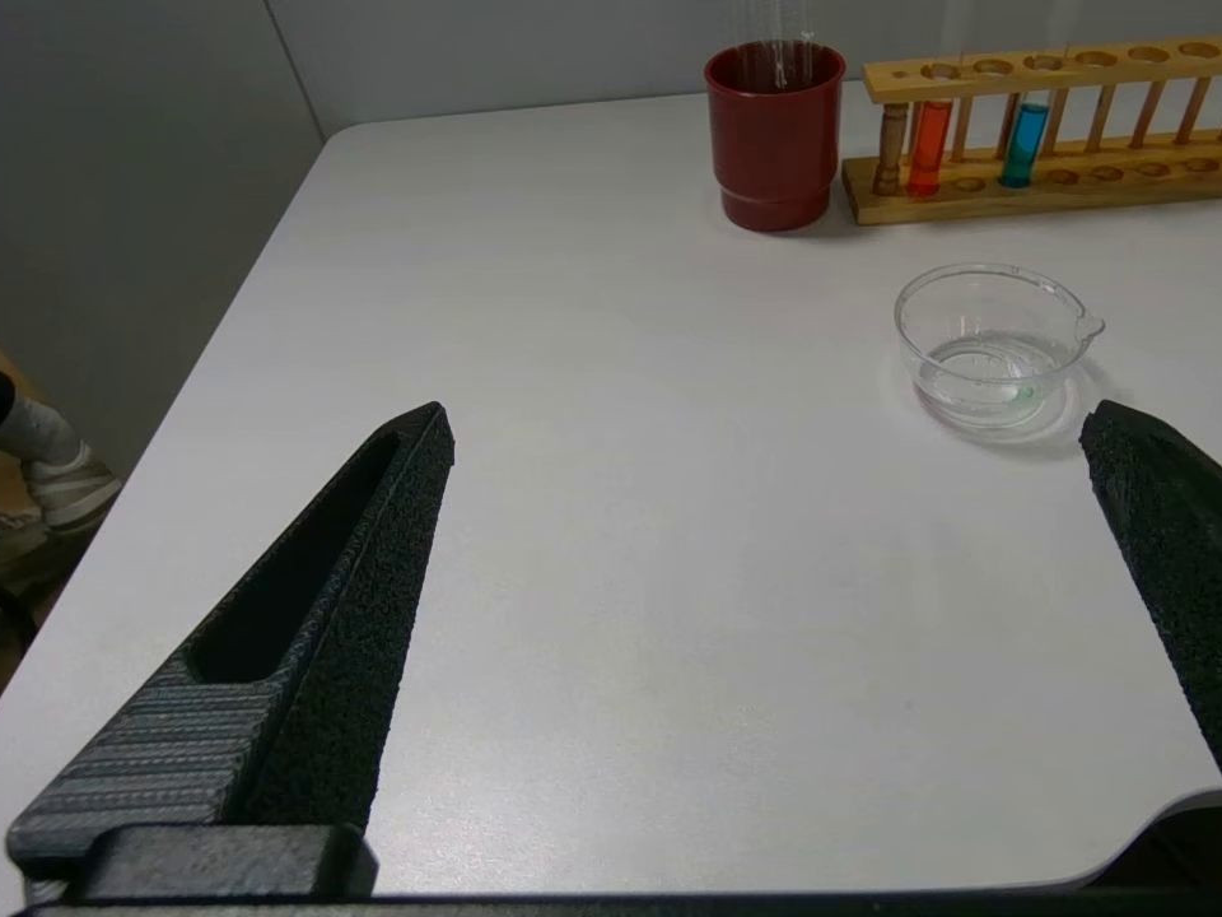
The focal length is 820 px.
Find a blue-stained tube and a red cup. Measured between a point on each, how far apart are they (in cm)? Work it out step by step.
Blue-stained tube: pixel (1030, 119), depth ≈ 47.3 cm
Red cup: pixel (775, 125), depth ≈ 45.9 cm
Gap in the image plane ≈ 14.9 cm
Depth gap = 47.3 - 45.9 = 1.4 cm
Distance = √(gap in the image plane² + depth gap²) = √(14.9² + 1.4²) = 15.0 cm
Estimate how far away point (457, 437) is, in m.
0.404
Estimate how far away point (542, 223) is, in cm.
52.8
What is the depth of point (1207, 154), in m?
0.505
